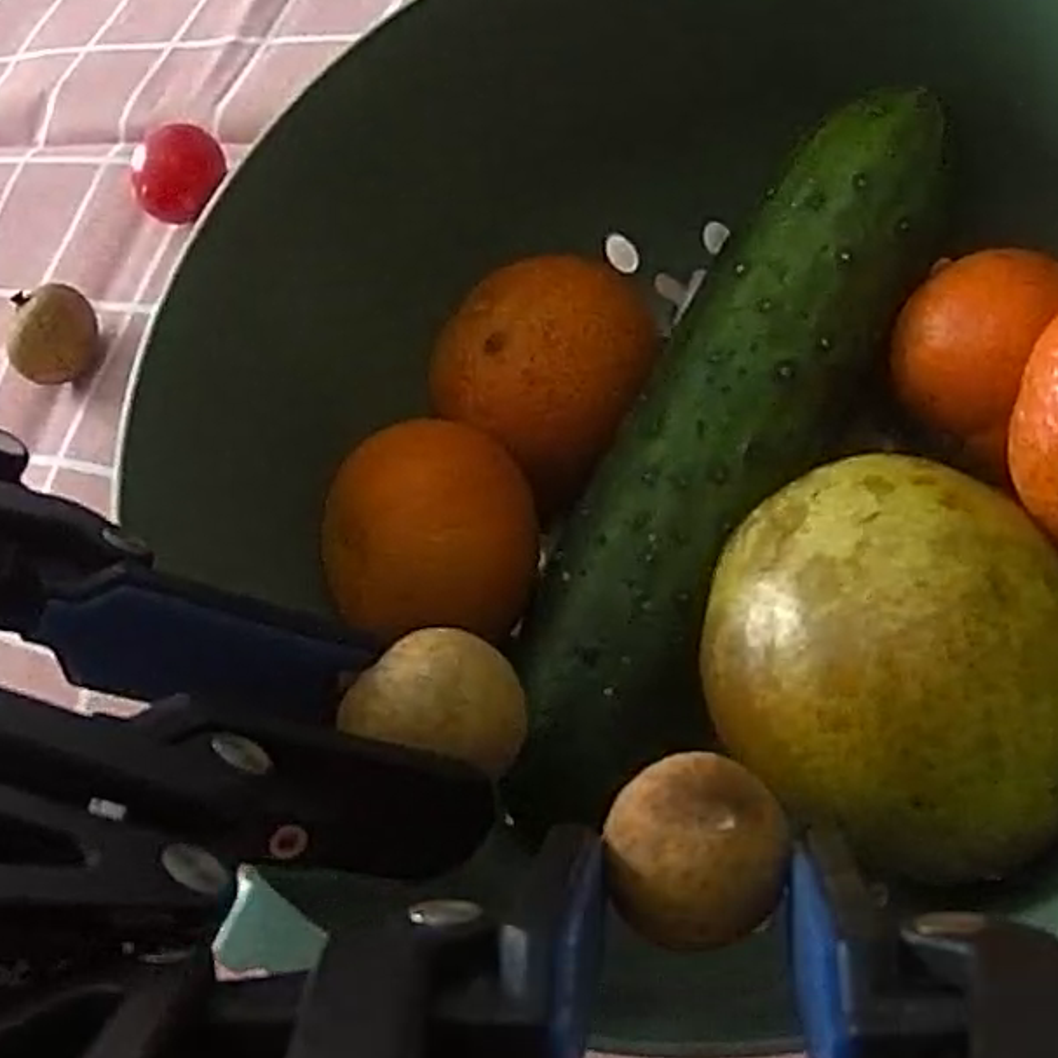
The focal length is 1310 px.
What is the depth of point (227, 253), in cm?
21.2
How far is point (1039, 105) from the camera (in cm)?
21.8
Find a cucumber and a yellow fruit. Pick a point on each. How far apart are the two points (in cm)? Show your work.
Cucumber: at (764, 373), depth ≈ 21.9 cm
Yellow fruit: at (696, 837), depth ≈ 13.2 cm
Gap across the image ≈ 6.0 cm
Depth gap = 21.9 − 13.2 = 8.7 cm
Distance = √(gap across the image² + depth gap²) = √(6.0² + 8.7²) = 10.6 cm
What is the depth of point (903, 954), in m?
0.10
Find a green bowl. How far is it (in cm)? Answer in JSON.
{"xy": [628, 74], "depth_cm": 24.1}
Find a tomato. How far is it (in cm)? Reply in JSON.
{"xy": [173, 176], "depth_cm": 30.5}
